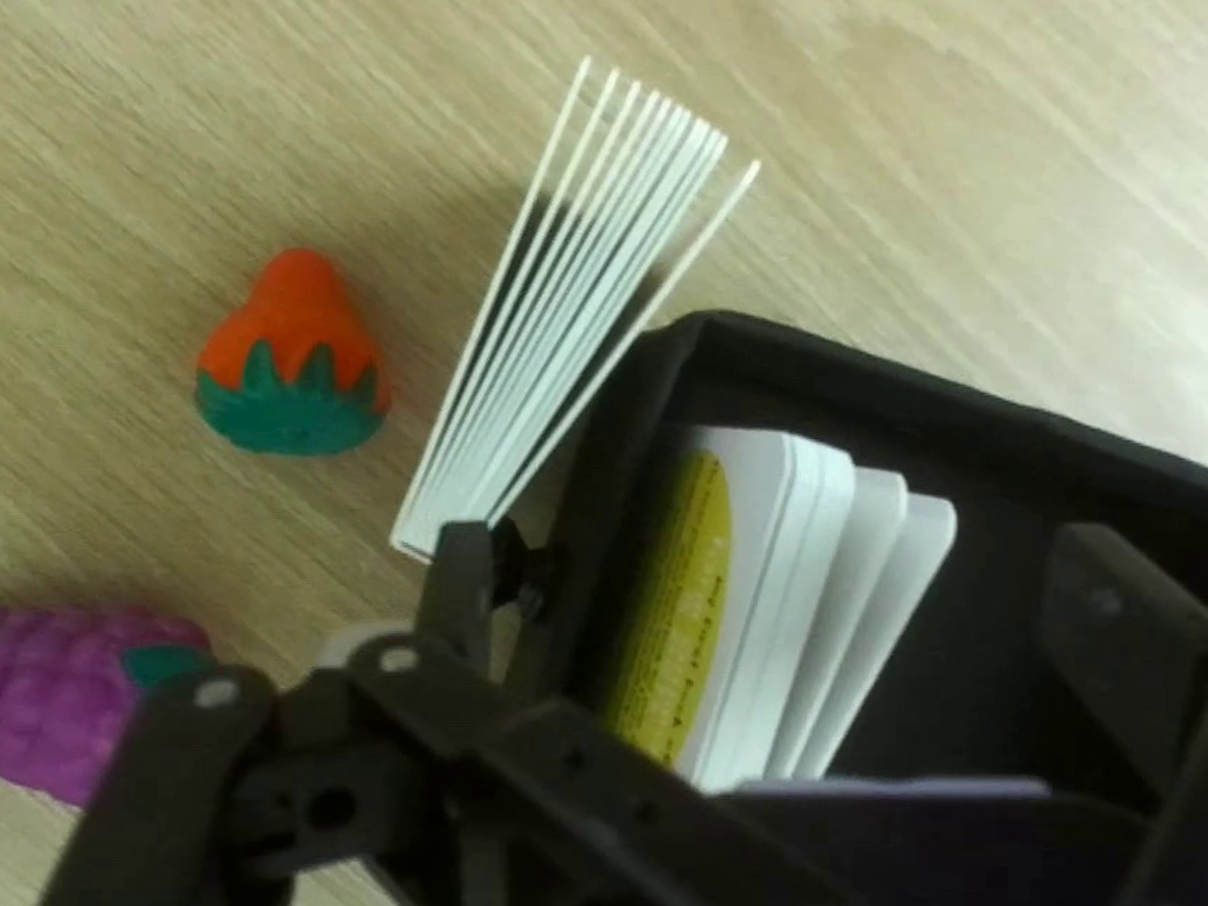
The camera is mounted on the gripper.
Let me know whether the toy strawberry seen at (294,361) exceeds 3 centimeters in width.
yes
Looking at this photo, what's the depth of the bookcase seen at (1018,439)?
roughly 24.0 centimeters
